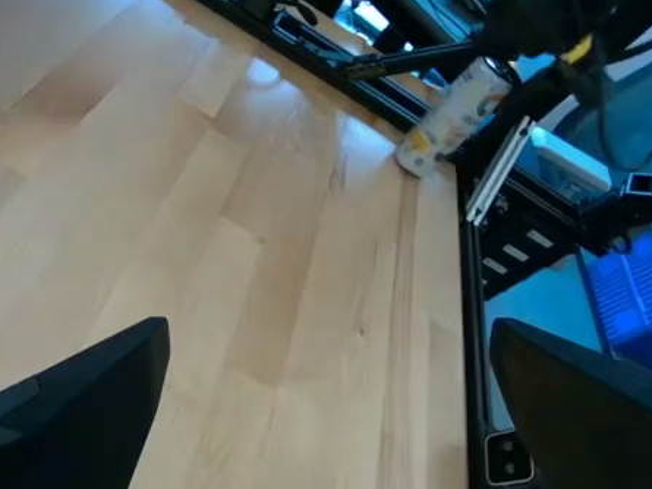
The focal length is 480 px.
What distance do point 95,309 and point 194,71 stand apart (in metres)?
0.304

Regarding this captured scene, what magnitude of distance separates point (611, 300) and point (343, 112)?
92.51 inches

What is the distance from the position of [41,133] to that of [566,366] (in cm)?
40.1

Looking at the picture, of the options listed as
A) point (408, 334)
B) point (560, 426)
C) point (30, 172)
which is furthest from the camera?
point (408, 334)

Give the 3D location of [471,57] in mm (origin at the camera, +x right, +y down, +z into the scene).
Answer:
(173, -225, 590)

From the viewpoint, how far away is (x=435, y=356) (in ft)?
1.530

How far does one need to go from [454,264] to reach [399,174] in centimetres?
13.2

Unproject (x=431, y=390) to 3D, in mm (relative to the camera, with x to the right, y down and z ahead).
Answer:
(95, 133, 438)

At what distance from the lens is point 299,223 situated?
46.4 cm

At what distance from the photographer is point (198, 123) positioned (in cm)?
46.3

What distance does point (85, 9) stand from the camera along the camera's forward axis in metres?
0.467

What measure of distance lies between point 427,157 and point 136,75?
35.2 centimetres

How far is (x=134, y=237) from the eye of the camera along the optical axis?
0.355m

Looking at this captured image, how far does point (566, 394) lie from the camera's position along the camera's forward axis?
84 millimetres

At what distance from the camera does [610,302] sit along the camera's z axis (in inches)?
97.08

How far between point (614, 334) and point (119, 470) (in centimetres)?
269.2

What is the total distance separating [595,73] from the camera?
473mm

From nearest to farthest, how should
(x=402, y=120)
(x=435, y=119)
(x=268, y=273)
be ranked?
(x=268, y=273), (x=435, y=119), (x=402, y=120)

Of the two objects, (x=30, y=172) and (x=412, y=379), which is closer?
(x=30, y=172)

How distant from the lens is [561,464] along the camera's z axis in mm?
86

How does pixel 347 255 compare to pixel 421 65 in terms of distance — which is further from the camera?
pixel 421 65

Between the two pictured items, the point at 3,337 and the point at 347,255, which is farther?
the point at 347,255

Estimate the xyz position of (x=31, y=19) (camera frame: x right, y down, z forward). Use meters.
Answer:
(-0.275, -0.211, 0.421)
